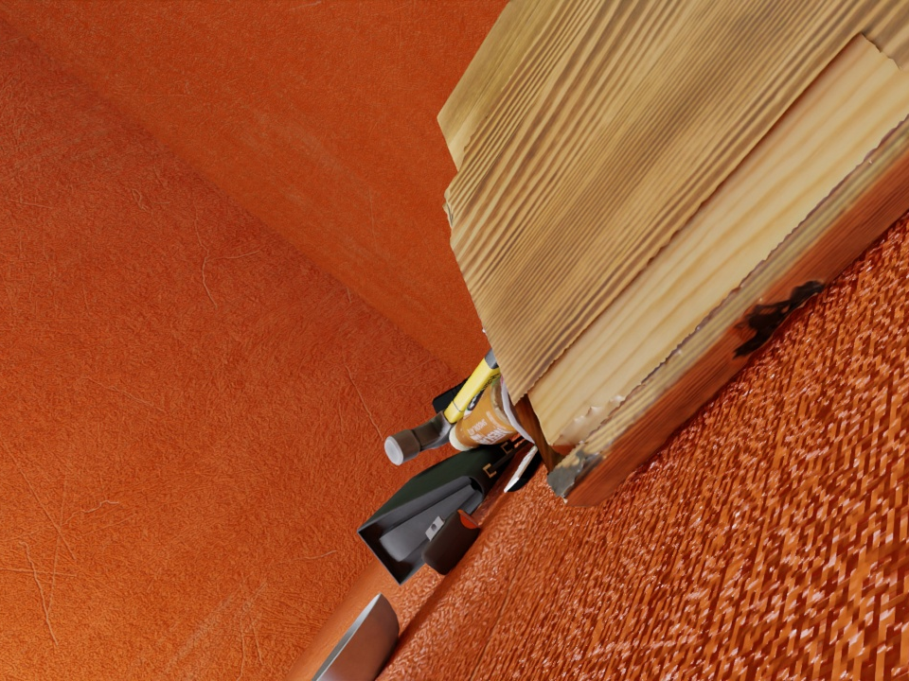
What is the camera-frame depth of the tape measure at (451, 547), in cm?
81.6
